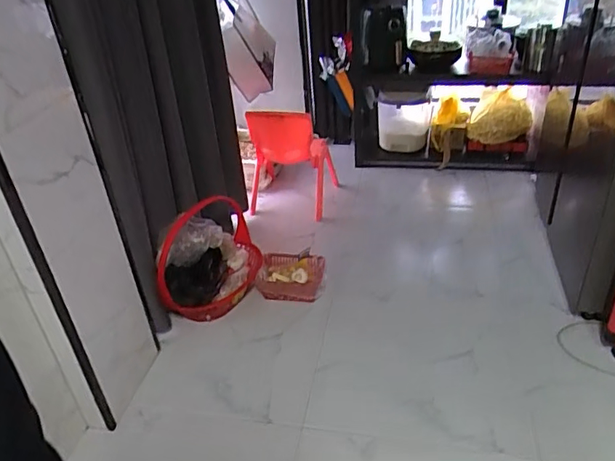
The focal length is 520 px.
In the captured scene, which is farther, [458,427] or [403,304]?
[403,304]

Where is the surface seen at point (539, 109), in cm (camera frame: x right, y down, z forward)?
(84.1, -43.9, 188.5)

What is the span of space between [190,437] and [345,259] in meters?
0.74

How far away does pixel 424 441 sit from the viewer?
4.169ft

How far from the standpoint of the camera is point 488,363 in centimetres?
140.3

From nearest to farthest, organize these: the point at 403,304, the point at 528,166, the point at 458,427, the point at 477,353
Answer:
1. the point at 458,427
2. the point at 477,353
3. the point at 403,304
4. the point at 528,166

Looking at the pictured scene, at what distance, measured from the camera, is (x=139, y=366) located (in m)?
1.43

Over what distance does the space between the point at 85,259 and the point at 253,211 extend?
0.86m

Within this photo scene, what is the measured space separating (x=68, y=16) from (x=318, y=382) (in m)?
1.07

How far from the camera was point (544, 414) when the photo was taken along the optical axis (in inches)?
50.42

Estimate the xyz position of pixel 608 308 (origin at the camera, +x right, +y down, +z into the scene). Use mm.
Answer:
(826, 214, 1423)

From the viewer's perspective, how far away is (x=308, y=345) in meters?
1.50

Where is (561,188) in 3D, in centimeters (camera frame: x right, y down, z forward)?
(94.3, -15.5, 192.7)

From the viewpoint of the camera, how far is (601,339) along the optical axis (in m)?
1.43

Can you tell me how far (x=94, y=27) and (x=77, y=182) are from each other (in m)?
0.34

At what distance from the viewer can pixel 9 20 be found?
90.7 cm

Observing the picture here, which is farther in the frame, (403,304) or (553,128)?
(553,128)

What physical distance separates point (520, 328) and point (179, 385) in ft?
3.22

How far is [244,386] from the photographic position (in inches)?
57.34

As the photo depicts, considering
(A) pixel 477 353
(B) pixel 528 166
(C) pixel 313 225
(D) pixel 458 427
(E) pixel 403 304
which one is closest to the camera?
(D) pixel 458 427

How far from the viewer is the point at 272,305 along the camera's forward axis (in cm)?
163.9

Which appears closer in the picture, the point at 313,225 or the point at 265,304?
the point at 265,304

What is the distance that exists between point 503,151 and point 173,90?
49.51 inches
